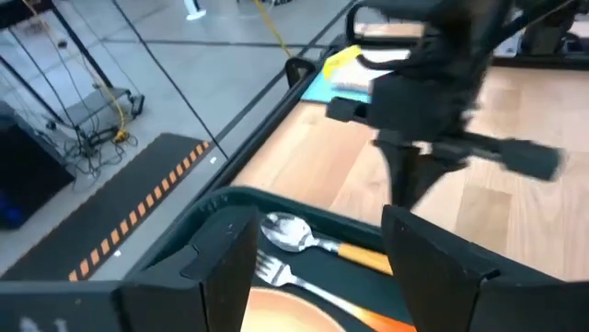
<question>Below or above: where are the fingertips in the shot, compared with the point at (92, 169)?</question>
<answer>The fingertips appear below the point at (92, 169) in the shot.</answer>
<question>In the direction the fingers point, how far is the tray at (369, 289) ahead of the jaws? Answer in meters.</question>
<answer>It's 0.149 m.</answer>
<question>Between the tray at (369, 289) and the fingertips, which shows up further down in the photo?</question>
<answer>In the photo, the tray at (369, 289) appears further down.</answer>
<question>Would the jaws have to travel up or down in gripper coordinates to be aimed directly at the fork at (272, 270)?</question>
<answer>To aim directly at the fork at (272, 270), the end effector must shift, in its own frame, down.</answer>
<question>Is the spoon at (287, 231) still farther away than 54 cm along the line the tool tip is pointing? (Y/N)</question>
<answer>N</answer>
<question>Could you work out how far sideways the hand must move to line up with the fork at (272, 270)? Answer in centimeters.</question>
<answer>From here, 3.9 cm left.</answer>
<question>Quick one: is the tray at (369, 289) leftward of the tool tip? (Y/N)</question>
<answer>N</answer>
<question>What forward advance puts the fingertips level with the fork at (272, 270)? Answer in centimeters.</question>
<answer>Roughly 18.6 cm ahead of the tips.</answer>
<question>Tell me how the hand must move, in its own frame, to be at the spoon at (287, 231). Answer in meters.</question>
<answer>Move the gripper 0.022 m left, 0.139 m down and 0.218 m forward.</answer>
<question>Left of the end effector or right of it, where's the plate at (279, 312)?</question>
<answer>That's left.</answer>
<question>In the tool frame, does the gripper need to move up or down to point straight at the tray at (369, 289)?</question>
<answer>In the gripper's own frame, the vertical direction toward the tray at (369, 289) is down.</answer>
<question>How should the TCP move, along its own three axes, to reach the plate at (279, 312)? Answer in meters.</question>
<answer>The fingertips will meet the plate at (279, 312) after a gripper-frame move of 0.028 m left, 0.181 m down and 0.134 m forward.</answer>
